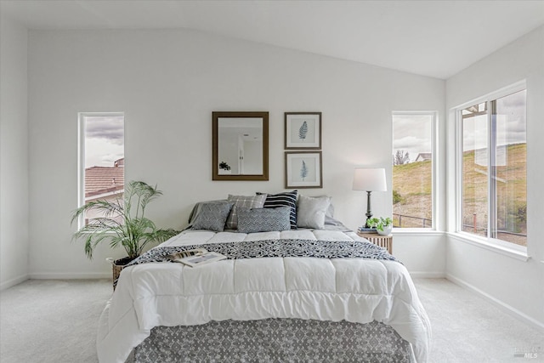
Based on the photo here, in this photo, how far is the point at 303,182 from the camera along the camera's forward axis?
159 inches

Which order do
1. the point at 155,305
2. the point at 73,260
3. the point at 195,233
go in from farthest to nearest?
the point at 73,260 → the point at 195,233 → the point at 155,305

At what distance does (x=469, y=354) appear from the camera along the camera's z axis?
2236 millimetres

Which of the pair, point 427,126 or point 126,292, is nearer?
point 126,292

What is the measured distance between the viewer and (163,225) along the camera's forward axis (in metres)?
4.01

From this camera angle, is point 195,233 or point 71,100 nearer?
point 195,233

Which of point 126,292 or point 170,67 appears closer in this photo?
point 126,292

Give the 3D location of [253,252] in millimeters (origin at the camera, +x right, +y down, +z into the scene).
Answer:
(-127, 498, 2236)

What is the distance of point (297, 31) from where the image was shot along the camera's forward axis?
3.57 meters

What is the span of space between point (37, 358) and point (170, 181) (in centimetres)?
220

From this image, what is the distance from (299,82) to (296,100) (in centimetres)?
23

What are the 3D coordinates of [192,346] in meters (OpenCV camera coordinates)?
(-0.49, 1.01, 1.96)

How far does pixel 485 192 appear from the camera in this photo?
3.42m

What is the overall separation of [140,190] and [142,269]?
218 centimetres

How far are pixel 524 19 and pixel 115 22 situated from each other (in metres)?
4.13

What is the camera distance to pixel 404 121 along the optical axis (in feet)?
13.7

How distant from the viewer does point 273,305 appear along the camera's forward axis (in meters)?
1.92

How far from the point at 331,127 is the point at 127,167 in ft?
8.53

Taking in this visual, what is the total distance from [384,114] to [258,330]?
312 cm

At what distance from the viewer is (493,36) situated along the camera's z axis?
286 centimetres

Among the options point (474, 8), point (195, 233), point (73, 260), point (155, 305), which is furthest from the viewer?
point (73, 260)

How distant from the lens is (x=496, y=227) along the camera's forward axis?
3268 millimetres

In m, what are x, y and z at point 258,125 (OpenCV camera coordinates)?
(-0.17, -0.70, 4.02)
